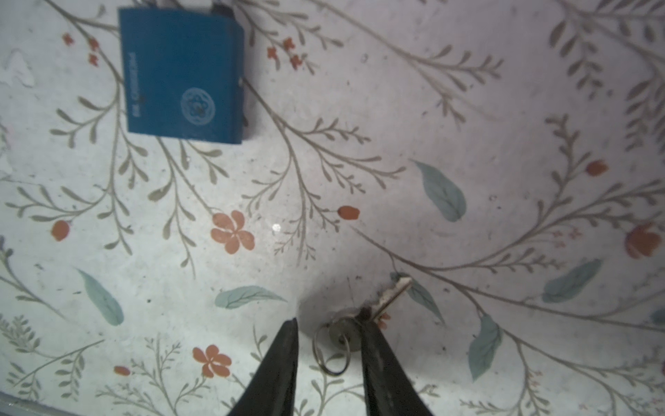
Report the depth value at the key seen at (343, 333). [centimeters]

10.2 cm

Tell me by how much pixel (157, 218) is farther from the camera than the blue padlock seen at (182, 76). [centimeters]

2.6 cm

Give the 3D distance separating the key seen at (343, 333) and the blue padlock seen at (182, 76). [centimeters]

10.8 cm

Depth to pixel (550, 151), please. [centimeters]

8.0 cm

